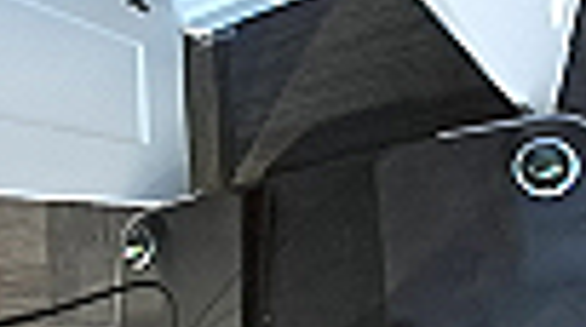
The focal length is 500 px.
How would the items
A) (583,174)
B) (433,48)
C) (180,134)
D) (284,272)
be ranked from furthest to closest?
(180,134) → (433,48) → (284,272) → (583,174)

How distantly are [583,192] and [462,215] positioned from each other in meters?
0.11

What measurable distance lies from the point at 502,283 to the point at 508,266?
0.02 meters

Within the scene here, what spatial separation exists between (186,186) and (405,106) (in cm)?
45.7

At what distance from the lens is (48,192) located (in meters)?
0.77

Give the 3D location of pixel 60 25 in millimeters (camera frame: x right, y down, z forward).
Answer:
(-368, -220, 833)

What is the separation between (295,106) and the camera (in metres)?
0.96

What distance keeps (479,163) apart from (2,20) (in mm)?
693

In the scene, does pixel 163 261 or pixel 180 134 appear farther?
pixel 180 134

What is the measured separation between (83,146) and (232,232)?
0.32 meters

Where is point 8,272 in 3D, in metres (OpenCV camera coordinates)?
(-0.734, 0.284, 1.365)

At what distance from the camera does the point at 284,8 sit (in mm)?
1001

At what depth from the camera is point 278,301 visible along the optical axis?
2.065 ft

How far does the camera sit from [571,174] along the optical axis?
43.3 cm

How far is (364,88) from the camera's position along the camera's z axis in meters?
0.88

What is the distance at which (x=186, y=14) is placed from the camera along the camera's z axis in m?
1.04

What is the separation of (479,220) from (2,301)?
1.32 m

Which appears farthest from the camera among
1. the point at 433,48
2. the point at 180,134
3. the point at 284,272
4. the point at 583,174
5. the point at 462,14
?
the point at 180,134

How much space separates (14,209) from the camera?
1.38m

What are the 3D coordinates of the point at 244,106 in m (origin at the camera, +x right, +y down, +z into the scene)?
(-0.096, -0.116, 1.026)

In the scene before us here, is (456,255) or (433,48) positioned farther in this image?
(433,48)

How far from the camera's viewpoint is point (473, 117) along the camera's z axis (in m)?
0.77
